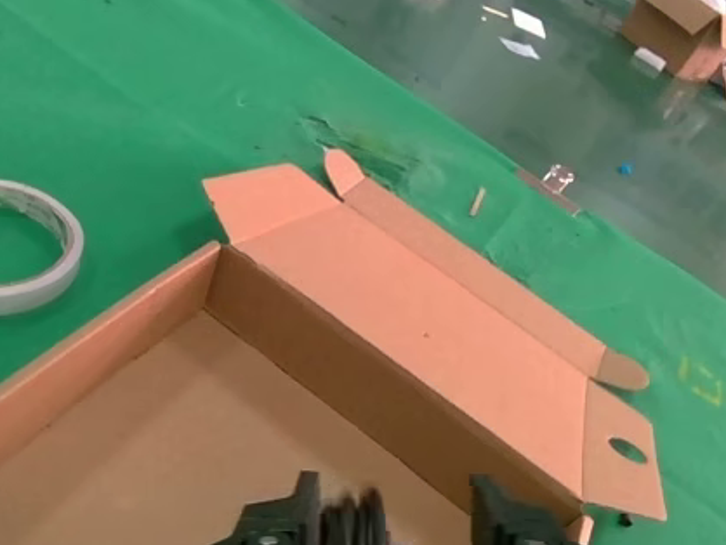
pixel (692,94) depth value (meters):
3.88
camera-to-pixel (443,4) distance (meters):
3.32
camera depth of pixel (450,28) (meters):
3.14
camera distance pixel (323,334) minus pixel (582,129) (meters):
-2.54
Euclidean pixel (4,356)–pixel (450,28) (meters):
3.10
